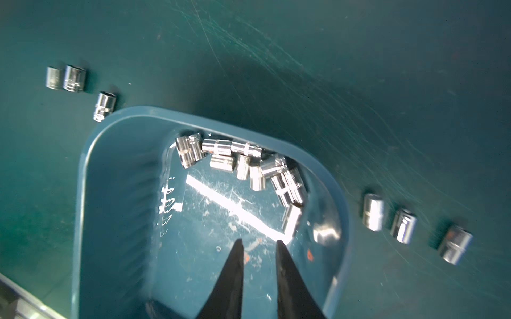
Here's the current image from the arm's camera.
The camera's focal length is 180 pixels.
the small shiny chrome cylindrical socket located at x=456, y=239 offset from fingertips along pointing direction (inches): 1.3
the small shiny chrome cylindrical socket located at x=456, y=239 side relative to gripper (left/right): right
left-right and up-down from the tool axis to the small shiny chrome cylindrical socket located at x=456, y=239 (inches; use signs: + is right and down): 6.0, 1.1
